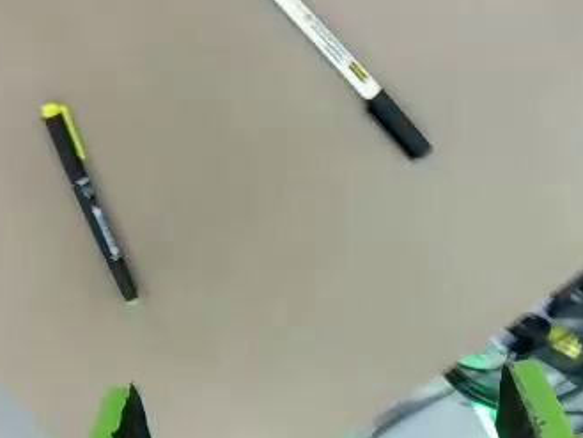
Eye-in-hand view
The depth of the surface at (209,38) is 348 millimetres.
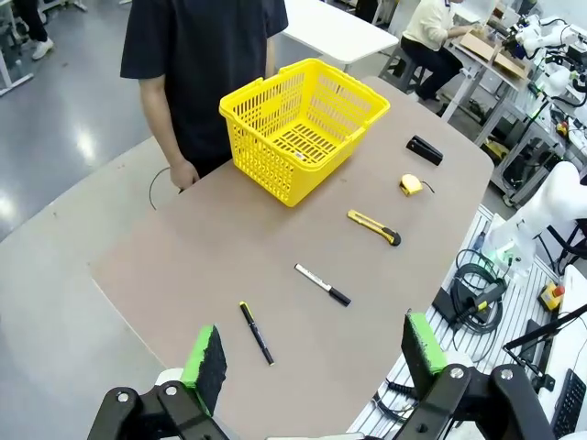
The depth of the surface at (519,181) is 2246 millimetres.
